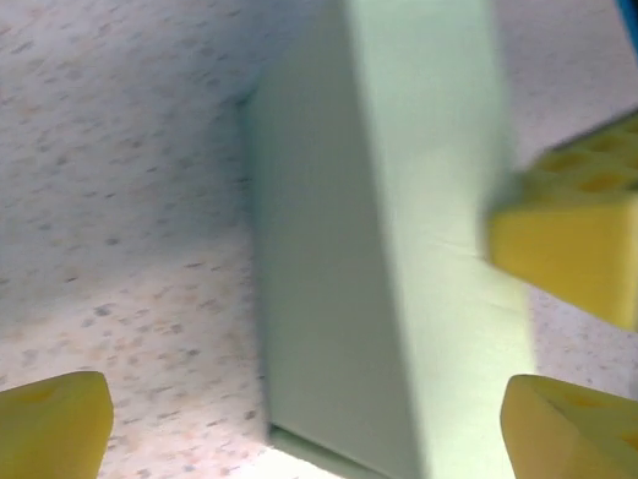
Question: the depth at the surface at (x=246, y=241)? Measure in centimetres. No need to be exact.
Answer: ~21 centimeters

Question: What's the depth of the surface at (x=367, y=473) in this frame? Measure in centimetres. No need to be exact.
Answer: ~14 centimeters

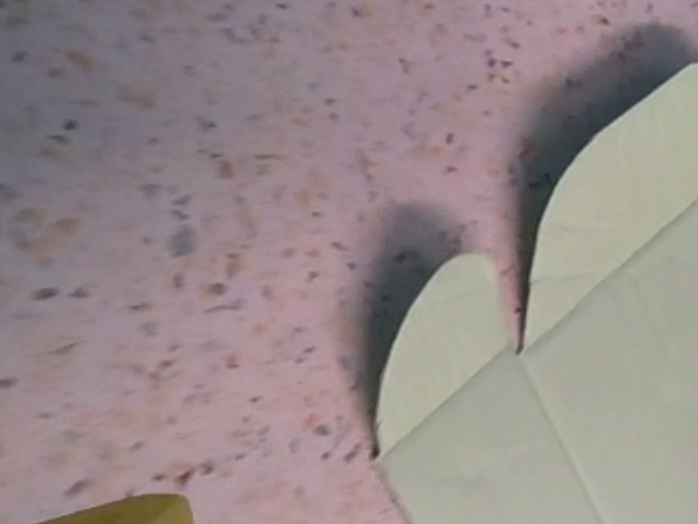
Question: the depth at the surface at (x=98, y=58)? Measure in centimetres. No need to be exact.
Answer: ~14 centimeters

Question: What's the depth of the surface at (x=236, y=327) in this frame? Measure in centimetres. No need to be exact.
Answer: ~15 centimeters

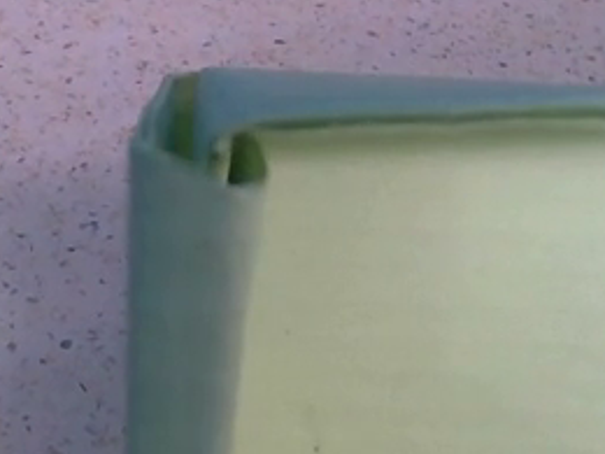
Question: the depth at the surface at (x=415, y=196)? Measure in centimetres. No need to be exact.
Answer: ~8 centimeters

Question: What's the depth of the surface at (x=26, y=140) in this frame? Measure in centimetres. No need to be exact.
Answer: ~30 centimeters

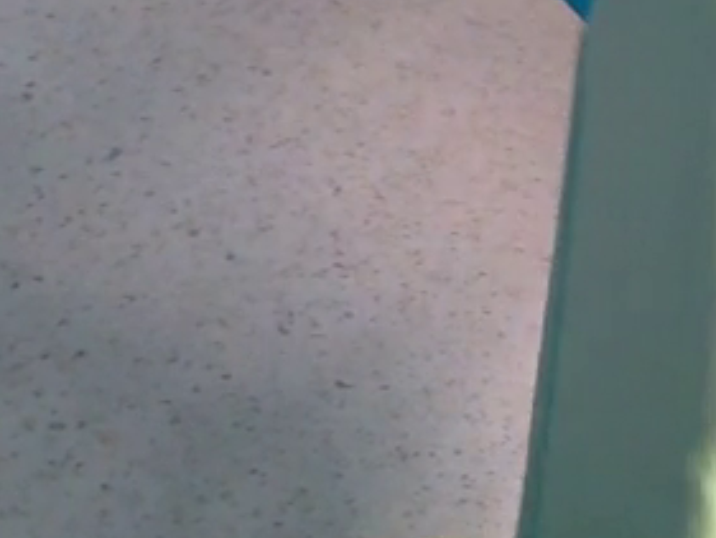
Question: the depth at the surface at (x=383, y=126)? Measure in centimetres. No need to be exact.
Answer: ~51 centimeters

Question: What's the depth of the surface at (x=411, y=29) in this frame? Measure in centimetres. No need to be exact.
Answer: ~57 centimeters

